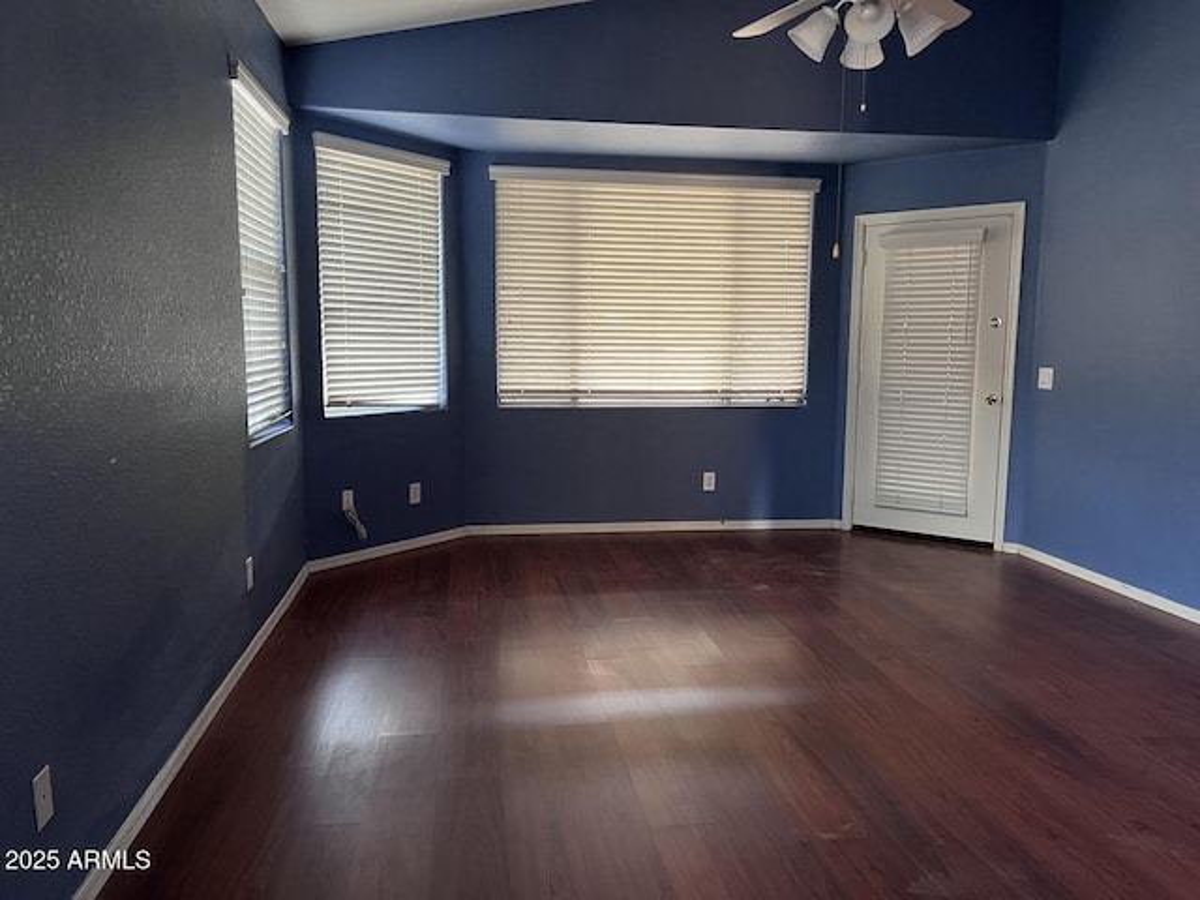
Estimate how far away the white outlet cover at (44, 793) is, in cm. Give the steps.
Edge pixels: (40, 769), (45, 826)
Real size: about 11.3 cm
Apparent size = sqrt((45 - 40)^2 + (826 - 769)^2) = 57 px
Focal length: about 830 px
Depth = focal length * real size / apparent size = 830 * 11.3 / 57 = 164.5 cm
